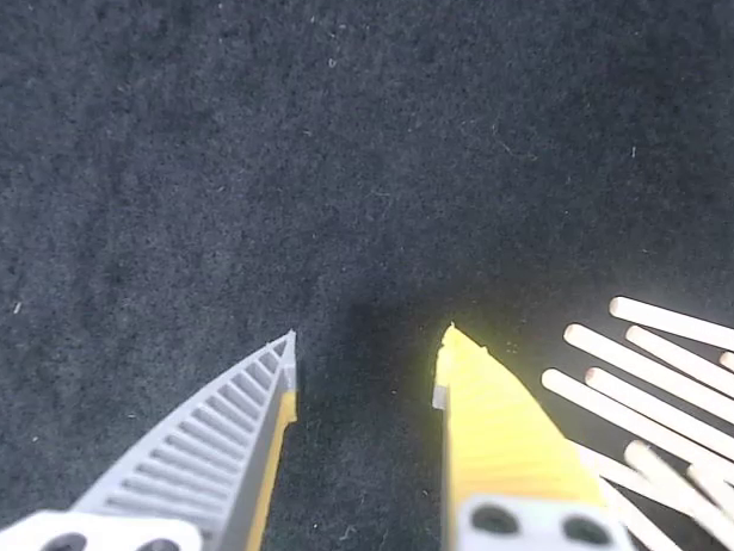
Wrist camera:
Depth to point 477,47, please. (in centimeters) Estimated at 13.9 centimeters.
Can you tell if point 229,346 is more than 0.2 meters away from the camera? No.
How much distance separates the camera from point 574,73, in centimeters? 14.1 centimeters.
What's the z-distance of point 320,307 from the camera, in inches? 5.7 inches, roughly.
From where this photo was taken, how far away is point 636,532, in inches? The camera is 6.2 inches from point 636,532.
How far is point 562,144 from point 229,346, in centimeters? My estimate is 10.2 centimeters.
